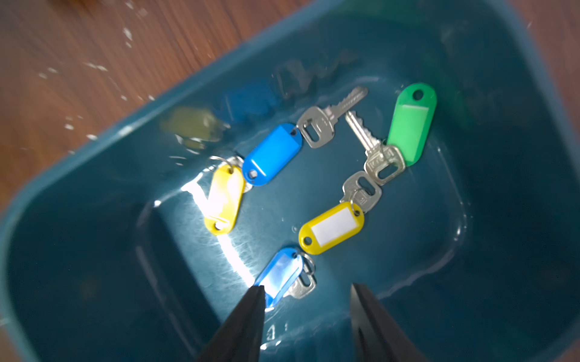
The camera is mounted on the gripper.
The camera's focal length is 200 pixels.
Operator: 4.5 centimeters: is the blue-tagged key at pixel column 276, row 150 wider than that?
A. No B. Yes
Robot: A
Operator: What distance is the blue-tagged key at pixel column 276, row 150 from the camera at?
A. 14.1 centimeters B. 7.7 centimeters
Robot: A
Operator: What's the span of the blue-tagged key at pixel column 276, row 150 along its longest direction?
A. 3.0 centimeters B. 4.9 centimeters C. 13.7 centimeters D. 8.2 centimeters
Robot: B
